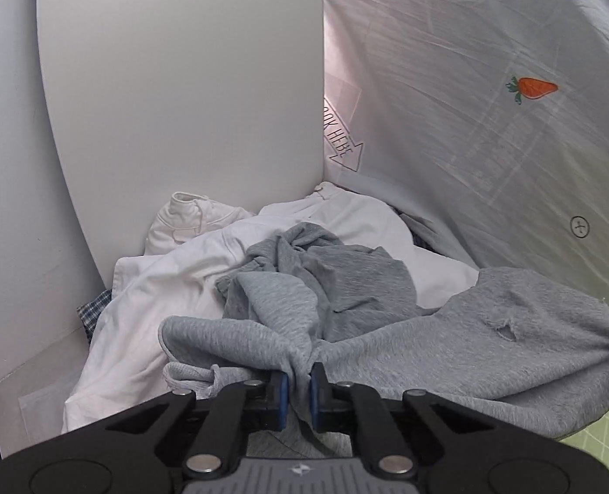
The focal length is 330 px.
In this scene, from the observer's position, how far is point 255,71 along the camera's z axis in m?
0.387

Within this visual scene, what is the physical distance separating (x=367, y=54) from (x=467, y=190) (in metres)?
0.251

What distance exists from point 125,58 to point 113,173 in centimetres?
13.1

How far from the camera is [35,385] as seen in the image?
0.284 m

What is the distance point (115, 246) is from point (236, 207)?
0.178m

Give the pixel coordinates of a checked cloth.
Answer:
(95, 311)

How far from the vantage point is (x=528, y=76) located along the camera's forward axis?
11.50 inches

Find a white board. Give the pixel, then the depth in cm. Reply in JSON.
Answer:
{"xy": [178, 106], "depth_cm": 33.7}

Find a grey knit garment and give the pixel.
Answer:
[497, 346]

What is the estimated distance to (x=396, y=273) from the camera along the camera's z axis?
325mm

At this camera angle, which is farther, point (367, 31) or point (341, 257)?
point (367, 31)

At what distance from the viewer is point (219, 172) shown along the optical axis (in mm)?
415

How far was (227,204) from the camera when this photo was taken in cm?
44.2

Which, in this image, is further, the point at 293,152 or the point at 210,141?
the point at 293,152

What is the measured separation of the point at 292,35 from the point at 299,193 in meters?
0.262

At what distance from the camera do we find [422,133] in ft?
1.432

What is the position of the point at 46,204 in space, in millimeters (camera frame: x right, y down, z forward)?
(-295, -61, 288)

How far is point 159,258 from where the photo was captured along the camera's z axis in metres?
0.316

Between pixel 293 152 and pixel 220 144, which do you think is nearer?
pixel 220 144

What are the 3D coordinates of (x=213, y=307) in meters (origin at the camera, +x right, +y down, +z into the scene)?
(-0.084, 0.055, 0.289)
